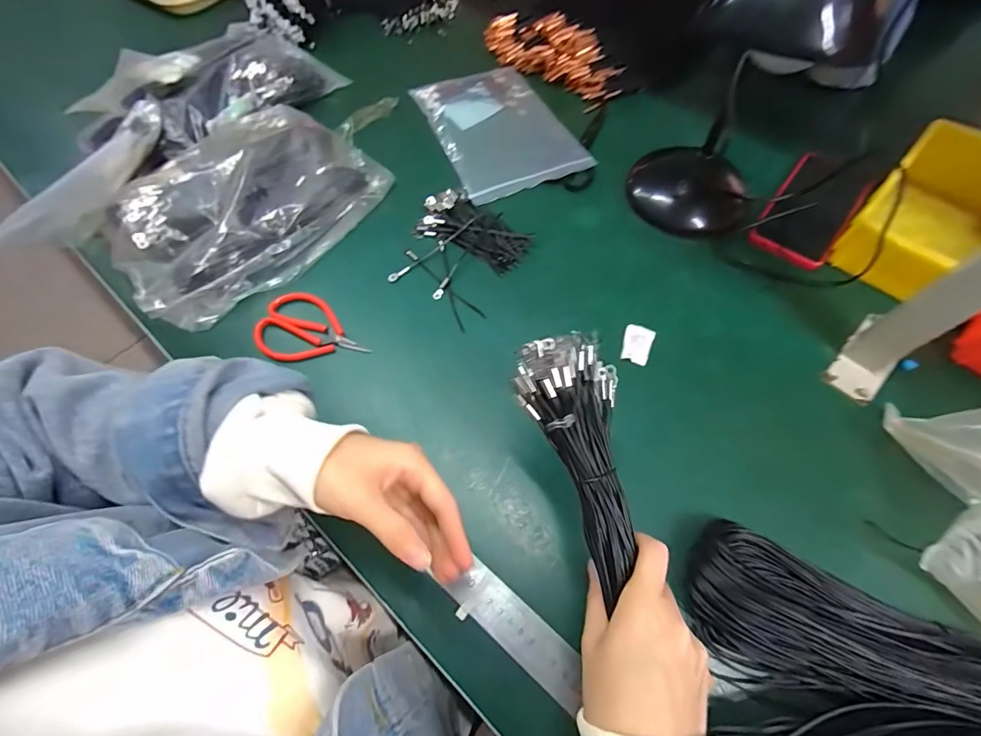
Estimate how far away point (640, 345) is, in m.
0.415
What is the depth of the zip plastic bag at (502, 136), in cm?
55.0
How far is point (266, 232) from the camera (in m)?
0.438
